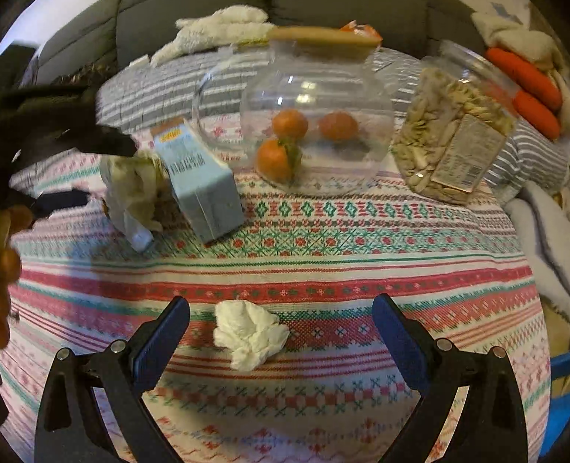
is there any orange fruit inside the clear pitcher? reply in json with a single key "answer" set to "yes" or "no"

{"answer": "yes"}

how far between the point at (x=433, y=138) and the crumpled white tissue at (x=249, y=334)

209 millimetres

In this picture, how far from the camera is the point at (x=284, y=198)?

186 millimetres

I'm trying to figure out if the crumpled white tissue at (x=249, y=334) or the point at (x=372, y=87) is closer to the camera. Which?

The crumpled white tissue at (x=249, y=334)

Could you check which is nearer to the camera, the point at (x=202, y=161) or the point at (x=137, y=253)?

The point at (x=202, y=161)

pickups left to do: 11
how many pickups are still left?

11 pickups

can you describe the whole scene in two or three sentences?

a table is covered with a striped, floral cloth, and a small crumpled white tissue lies near the front between two black gripper fingers. behind it are a light blue box, a clear glass pitcher with orange fruit inside and a tilted jar full of pale beige pieces. a dark sofa with striped fabric is in the background.

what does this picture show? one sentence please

a black two-fingered gripper is over a patterned tablecloth with a crumpled white tissue between its fingers, and there are a box and clear containers further back.

